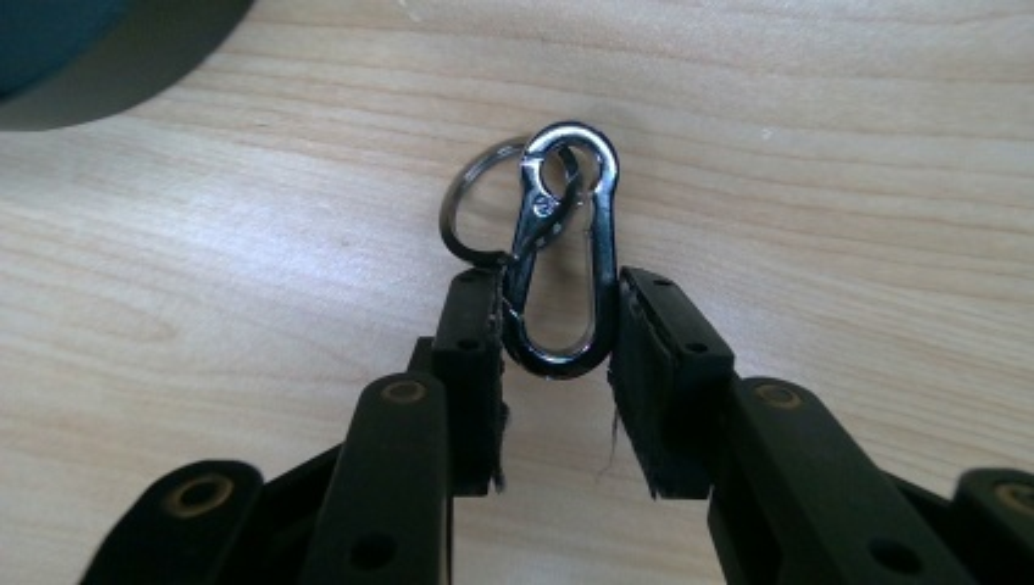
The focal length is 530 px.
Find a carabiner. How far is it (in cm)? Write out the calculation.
Pixel: (564, 361)
Opposite edges: (558, 376), (562, 123)
Apparent span = sqrt((562 - 558)**2 + (376 - 123)**2) = 253 px
True span ~ 5.0 cm
Depth = focal length * true span / apparent span = 530 * 5.0 / 253 = 10.5 cm
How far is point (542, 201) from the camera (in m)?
0.094
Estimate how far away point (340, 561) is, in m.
0.048
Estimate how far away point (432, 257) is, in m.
0.120
